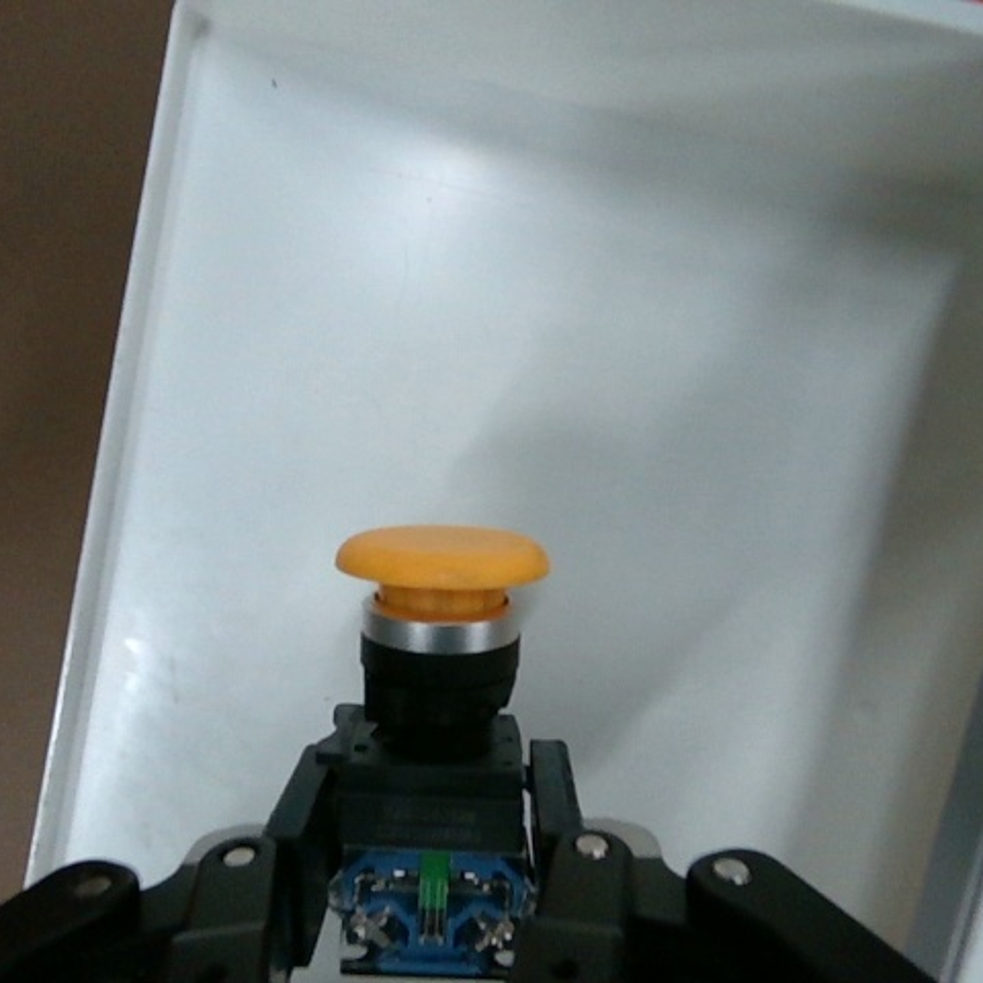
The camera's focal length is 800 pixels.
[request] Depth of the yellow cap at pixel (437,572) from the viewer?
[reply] 0.136 m
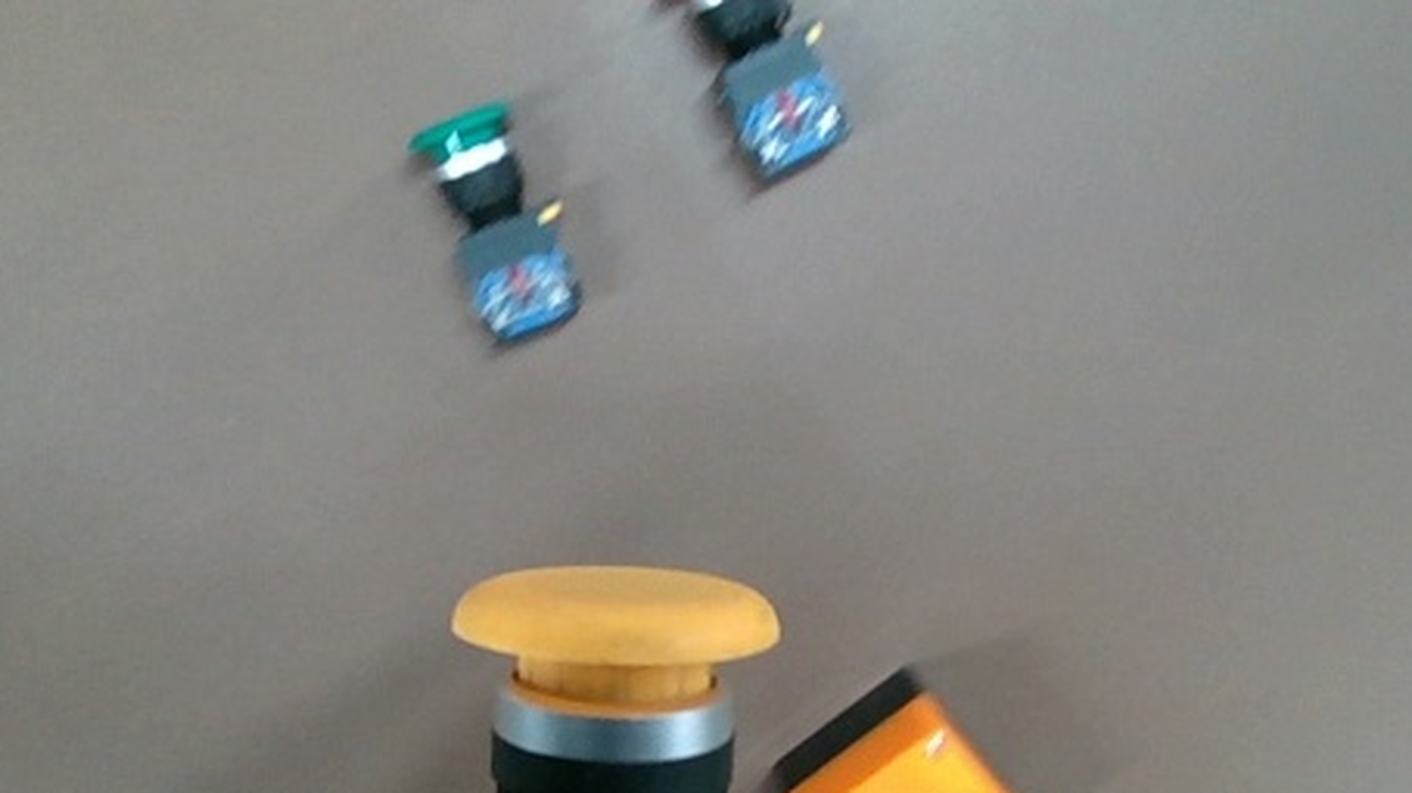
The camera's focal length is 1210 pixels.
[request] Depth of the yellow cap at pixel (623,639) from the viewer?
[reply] 0.137 m
